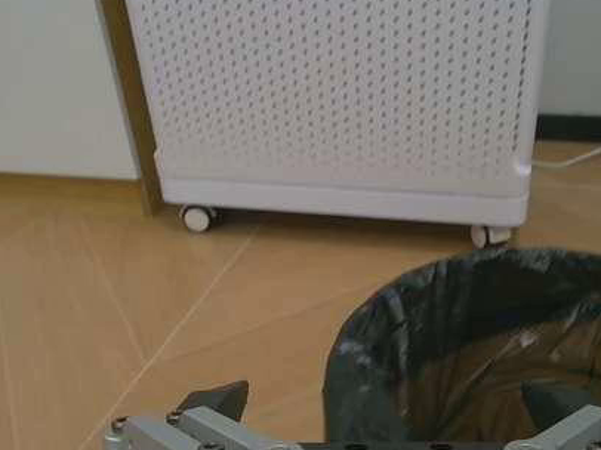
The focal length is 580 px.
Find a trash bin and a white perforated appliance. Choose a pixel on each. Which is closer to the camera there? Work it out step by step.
Trash bin: pixel (434, 361), depth ≈ 35.8 cm
White perforated appliance: pixel (339, 49), depth ≈ 74.3 cm
Comparison: 35.8 < 74.3
Closer to the camera: trash bin
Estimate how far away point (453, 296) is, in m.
0.353
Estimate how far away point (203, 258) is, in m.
0.888
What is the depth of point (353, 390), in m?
0.257
